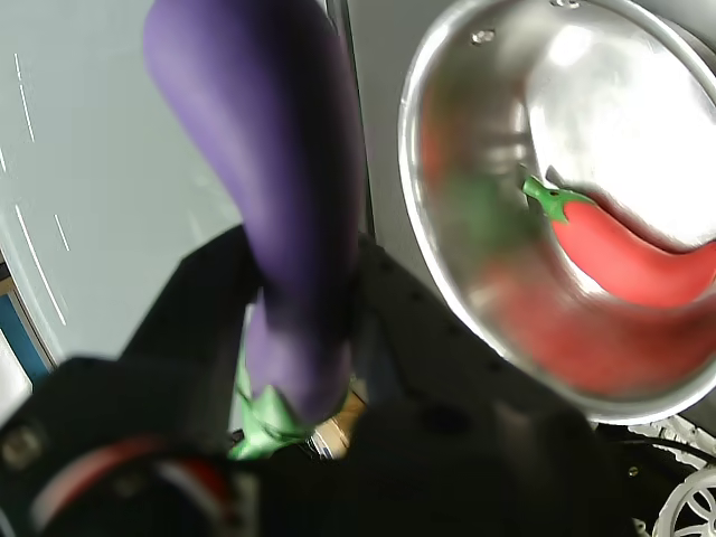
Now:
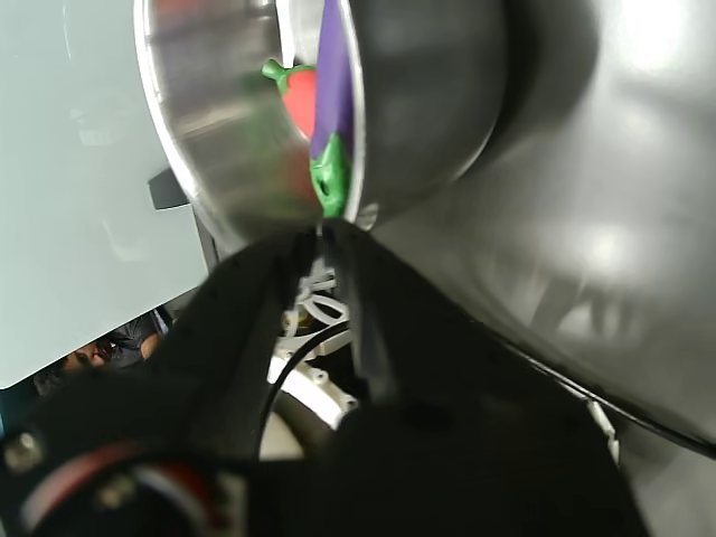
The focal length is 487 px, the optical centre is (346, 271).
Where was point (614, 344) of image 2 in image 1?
out of view
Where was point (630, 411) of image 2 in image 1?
out of view
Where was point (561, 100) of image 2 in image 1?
out of view
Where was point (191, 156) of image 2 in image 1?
[464, 277]
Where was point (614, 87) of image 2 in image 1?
out of view
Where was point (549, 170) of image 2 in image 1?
out of view
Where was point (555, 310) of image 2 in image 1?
out of view
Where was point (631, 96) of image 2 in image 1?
out of view
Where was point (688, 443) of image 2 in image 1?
out of view
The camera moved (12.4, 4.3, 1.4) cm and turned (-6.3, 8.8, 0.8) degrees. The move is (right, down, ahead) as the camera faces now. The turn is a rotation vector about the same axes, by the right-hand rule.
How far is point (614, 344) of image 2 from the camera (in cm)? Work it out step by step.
In image 1: out of view, so can't triangulate
Depth by eye: about 20.5 cm
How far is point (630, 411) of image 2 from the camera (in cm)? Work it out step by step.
In image 1: out of view, so can't triangulate
Depth by eye: about 20.5 cm
